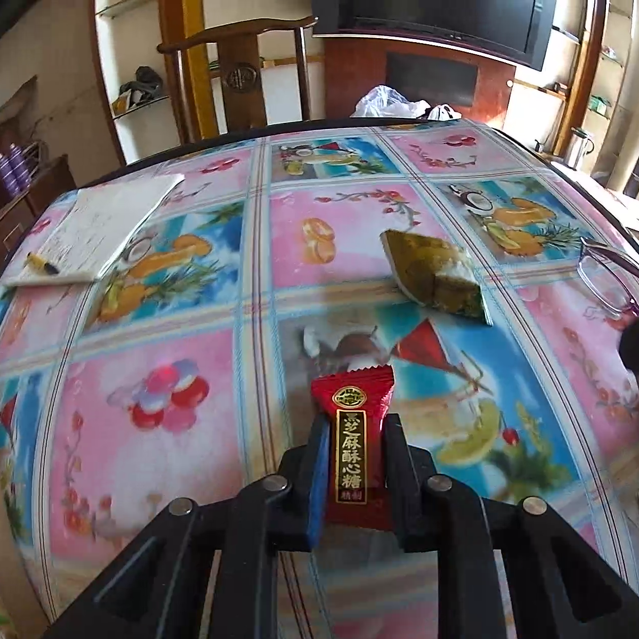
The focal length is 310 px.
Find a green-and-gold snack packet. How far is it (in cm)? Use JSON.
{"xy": [434, 272], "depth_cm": 15.1}
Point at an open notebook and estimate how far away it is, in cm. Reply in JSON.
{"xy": [101, 234], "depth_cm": 21.9}
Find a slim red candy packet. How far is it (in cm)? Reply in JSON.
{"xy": [352, 447], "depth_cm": 10.5}
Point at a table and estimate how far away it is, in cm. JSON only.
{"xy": [238, 285], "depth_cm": 17.8}
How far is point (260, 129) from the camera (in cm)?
36.8
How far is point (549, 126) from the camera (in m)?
1.418
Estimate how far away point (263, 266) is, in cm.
18.8
